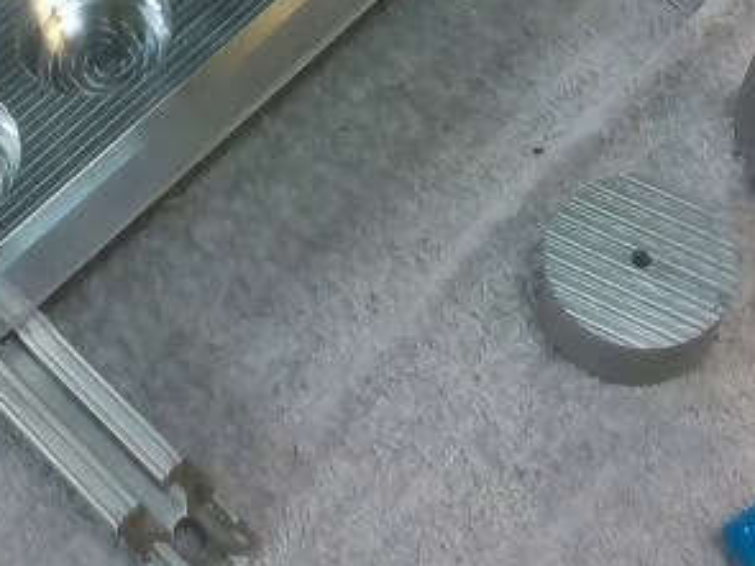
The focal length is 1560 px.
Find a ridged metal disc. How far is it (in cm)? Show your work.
Location: (635, 290)
Opposite edges: (600, 378), (662, 191)
Size in the image = sqrt((662 - 600)**2 + (378 - 191)**2) = 197 px
True size ~ 5.2 cm
Depth = focal length * true size / size in the image = 1560 * 5.2 / 197 = 41.2 cm
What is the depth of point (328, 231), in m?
0.439
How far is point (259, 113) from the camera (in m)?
0.457
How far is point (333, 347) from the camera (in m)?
0.423
